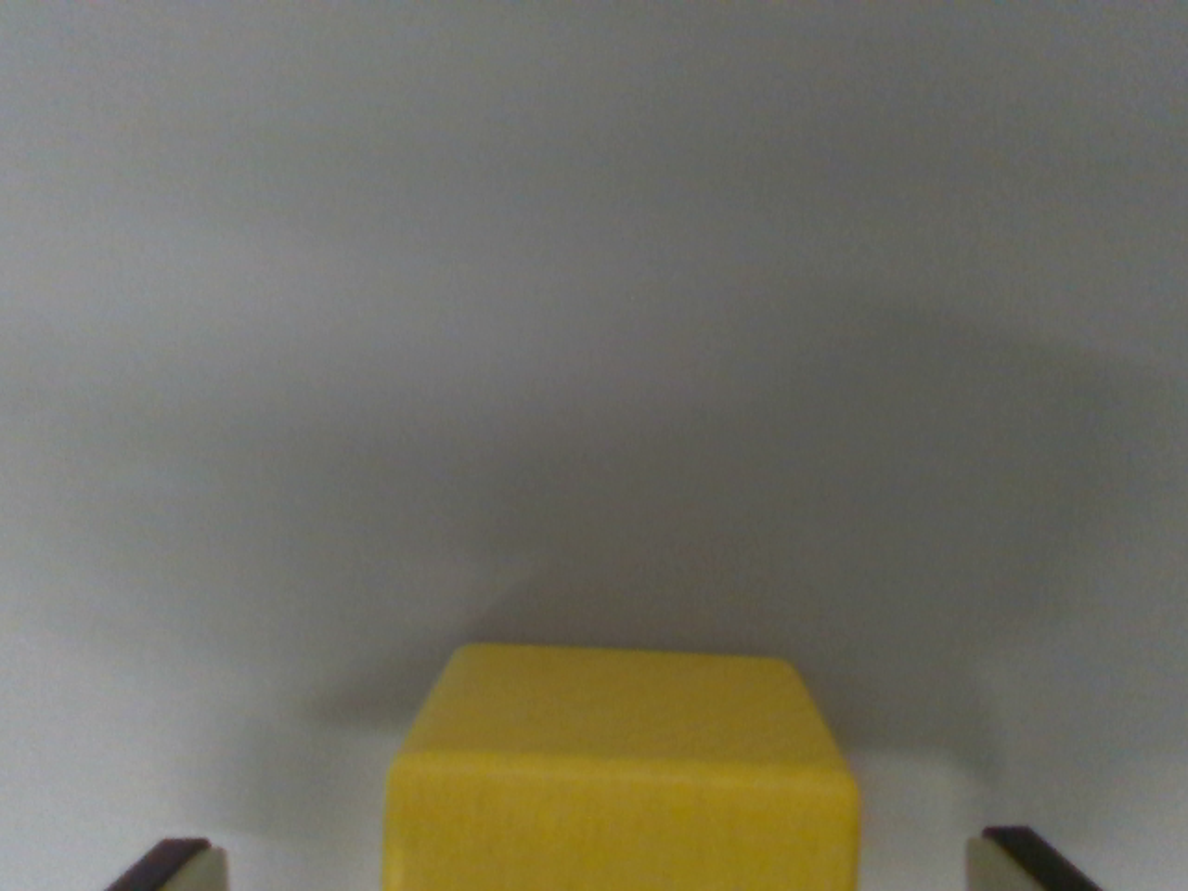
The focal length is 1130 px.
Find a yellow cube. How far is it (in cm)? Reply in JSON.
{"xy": [622, 771], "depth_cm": 10.3}
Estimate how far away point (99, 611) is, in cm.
14.5
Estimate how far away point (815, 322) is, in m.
0.139
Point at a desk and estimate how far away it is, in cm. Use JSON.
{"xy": [594, 279], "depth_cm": 13.9}
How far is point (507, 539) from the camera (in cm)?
14.3
